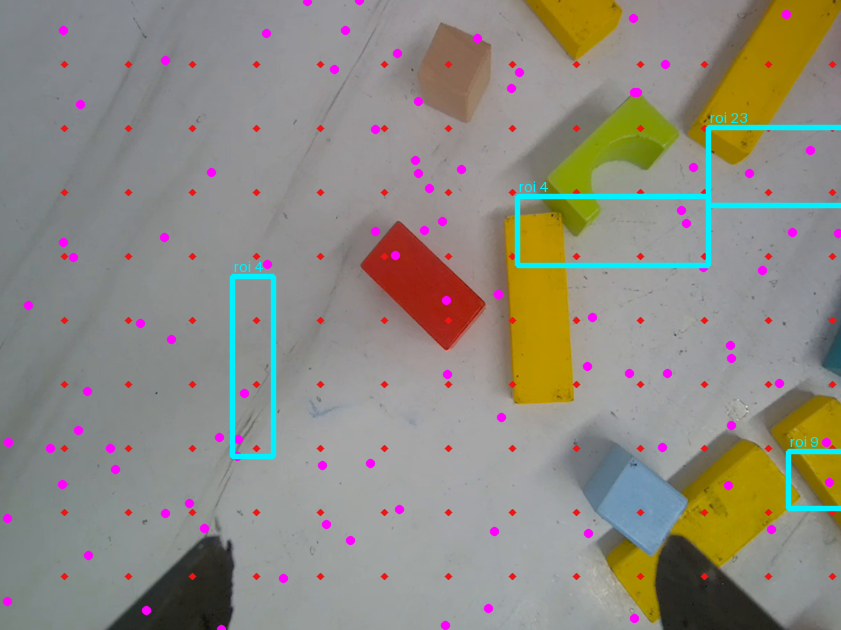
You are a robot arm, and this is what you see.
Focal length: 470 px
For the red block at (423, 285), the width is 29 mm.
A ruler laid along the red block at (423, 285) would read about 58 mm.
